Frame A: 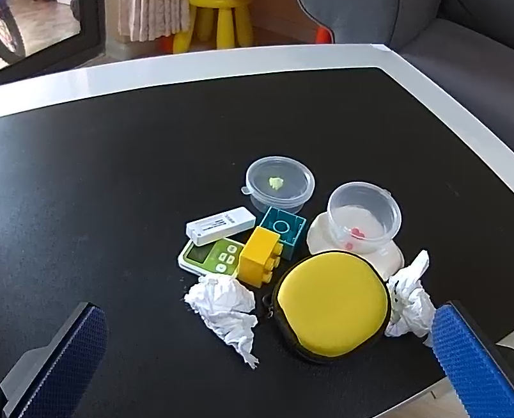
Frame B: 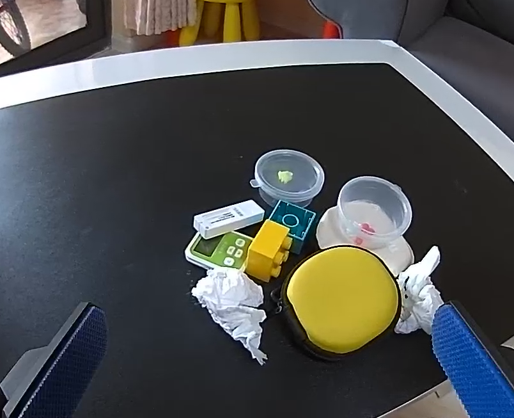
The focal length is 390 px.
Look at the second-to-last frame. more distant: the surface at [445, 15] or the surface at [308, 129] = surface at [445, 15]
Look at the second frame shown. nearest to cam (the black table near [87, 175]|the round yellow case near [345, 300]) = round yellow case
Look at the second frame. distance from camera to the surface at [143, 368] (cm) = 23
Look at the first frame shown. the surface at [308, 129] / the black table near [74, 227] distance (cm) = 27
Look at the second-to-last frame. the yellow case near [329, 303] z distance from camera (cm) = 25
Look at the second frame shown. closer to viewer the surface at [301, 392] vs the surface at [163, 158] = surface at [301, 392]
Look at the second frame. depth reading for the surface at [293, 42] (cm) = 60
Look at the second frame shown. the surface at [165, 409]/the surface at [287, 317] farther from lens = surface at [287, 317]
